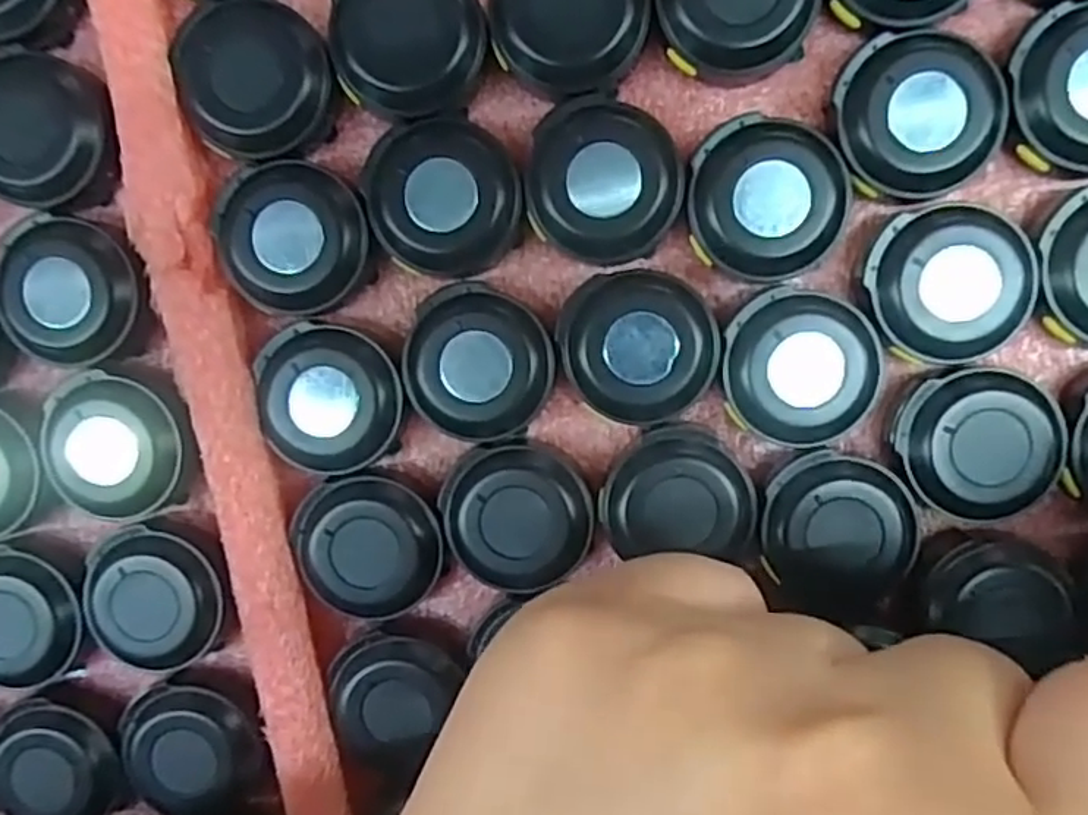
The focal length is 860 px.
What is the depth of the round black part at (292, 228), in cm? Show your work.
Endpoints: (215, 237), (370, 237)
Actual span ≈ 3.1 cm
Apparent span = 370 - 215 = 155 px
Distance = focal length * actual span / apparent span = 860 * 3.1 / 155 = 17.2 cm
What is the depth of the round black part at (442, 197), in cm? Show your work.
Endpoints: (361, 192), (522, 192)
Actual span ≈ 3.1 cm
Apparent span = 522 - 361 = 161 px
Distance = focal length * actual span / apparent span = 860 * 3.1 / 161 = 16.6 cm
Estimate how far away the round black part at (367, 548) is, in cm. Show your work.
Endpoints: (292, 545), (444, 546)
Actual span ≈ 3.1 cm
Apparent span = sqrt((444 - 292)^2 + (546 - 545)^2) = 152 px
Distance = focal length * actual span / apparent span = 860 * 3.1 / 152 = 17.5 cm
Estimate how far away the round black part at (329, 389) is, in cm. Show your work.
Endpoints: (327, 322), (327, 476)
Actual span ≈ 3.1 cm
Apparent span = 476 - 322 = 154 px
Distance = focal length * actual span / apparent span = 860 * 3.1 / 154 = 17.3 cm
